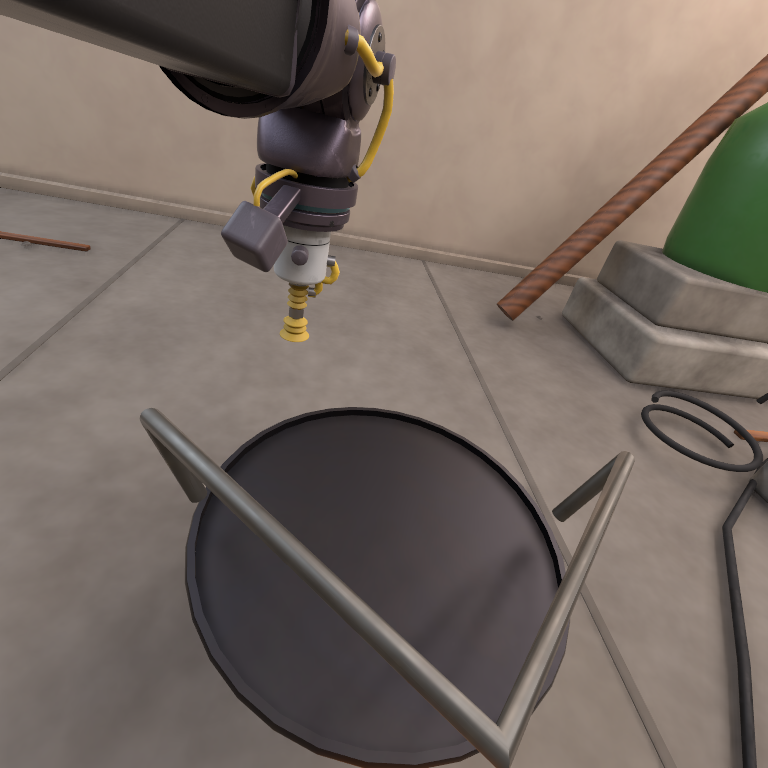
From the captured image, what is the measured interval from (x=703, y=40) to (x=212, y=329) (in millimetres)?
2187

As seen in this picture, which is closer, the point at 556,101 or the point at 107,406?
the point at 107,406

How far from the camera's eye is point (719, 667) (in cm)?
63.7

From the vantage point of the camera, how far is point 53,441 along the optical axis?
28.78 inches

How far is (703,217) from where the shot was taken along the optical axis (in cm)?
132.1

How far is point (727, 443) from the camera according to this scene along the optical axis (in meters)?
1.133

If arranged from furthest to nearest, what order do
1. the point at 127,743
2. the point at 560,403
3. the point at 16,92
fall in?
the point at 16,92 → the point at 560,403 → the point at 127,743

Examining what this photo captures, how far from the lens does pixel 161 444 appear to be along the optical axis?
1.080ft

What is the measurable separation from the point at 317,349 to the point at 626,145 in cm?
173.5

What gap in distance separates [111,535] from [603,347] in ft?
5.013

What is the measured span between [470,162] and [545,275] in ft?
2.371

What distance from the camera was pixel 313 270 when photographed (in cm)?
30.6

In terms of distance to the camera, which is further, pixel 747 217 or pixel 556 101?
pixel 556 101

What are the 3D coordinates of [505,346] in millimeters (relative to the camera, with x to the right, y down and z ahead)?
(417, -129, 1419)

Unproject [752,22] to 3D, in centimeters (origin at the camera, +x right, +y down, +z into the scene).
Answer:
(145.0, -142.2, 162.4)

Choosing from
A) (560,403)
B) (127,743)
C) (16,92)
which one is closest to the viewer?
(127,743)

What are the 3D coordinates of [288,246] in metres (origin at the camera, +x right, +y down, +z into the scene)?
(-0.068, -0.098, 0.294)

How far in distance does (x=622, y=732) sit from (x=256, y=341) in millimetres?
1054

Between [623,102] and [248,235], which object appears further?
[623,102]

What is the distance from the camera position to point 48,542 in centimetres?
58.9

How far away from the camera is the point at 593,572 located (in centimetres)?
73.4

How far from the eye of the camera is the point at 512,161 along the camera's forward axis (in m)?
1.838

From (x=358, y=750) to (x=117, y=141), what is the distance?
213.1 cm
